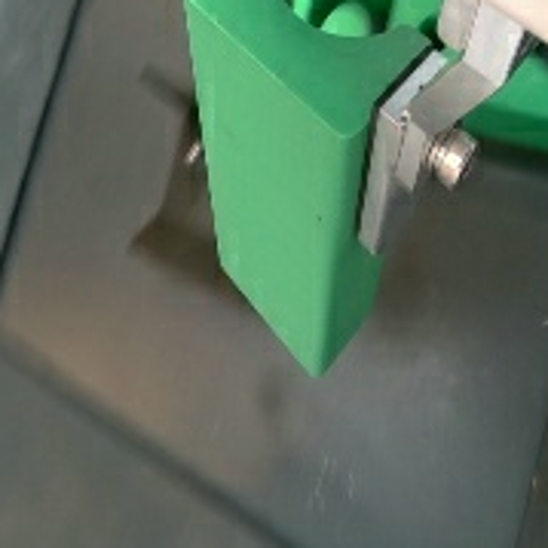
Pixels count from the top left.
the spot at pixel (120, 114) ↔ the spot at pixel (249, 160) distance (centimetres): 36
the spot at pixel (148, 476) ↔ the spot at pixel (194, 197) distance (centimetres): 18
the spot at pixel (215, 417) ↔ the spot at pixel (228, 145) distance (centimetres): 28
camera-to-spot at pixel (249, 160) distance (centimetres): 14
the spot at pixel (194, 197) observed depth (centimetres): 41
